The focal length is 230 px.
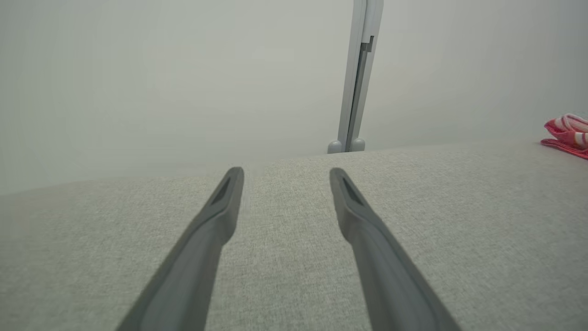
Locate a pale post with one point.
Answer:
[356,92]

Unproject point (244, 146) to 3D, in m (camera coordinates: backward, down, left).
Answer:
(-0.593, -0.034, 0.128)

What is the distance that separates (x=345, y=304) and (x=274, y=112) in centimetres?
47.6

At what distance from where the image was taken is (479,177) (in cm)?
26.0

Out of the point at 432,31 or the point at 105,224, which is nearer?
the point at 105,224

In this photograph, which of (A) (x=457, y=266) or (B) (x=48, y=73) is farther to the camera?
(B) (x=48, y=73)

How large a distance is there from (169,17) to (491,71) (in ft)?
2.638

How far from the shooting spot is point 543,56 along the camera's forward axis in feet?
1.964

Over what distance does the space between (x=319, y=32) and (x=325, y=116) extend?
0.640 ft

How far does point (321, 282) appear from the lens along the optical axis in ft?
0.493

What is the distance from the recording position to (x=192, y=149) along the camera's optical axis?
0.574 m

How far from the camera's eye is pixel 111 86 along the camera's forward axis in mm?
470

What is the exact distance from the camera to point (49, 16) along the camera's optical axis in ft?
1.280

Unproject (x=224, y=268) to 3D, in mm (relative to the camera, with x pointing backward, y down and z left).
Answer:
(-162, 78, 49)

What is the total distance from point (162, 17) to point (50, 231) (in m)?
0.413

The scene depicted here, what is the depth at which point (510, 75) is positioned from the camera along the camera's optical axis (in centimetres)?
61.5

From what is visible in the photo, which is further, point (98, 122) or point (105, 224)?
point (98, 122)

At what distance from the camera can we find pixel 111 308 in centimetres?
13.7
